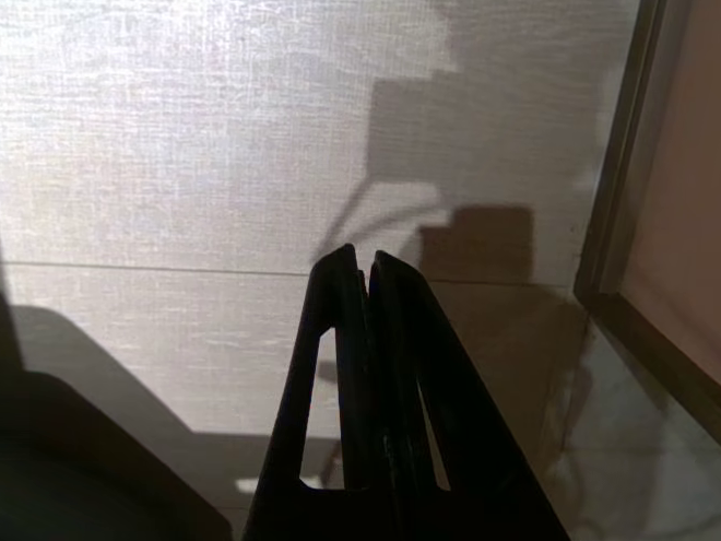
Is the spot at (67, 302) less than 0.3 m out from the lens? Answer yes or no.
No
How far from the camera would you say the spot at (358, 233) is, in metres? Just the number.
0.473
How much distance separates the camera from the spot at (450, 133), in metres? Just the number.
0.453
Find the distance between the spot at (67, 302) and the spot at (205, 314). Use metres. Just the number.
0.097
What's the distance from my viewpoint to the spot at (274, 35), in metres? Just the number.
0.428
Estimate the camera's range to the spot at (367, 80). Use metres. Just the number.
0.439
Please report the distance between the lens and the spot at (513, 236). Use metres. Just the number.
0.478
